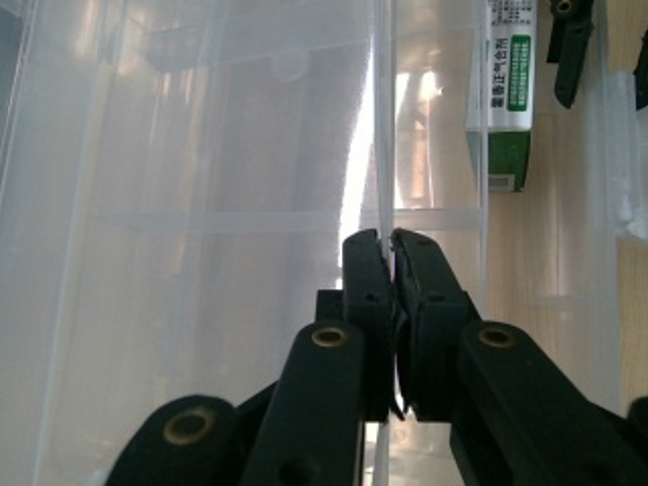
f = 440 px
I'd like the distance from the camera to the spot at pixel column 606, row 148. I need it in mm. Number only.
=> 163
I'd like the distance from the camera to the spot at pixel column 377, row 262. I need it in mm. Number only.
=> 99
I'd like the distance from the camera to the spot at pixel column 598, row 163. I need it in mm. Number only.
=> 165
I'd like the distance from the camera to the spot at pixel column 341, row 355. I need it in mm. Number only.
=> 69
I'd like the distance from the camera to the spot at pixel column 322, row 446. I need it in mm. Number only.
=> 52
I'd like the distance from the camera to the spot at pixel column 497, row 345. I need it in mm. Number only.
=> 70
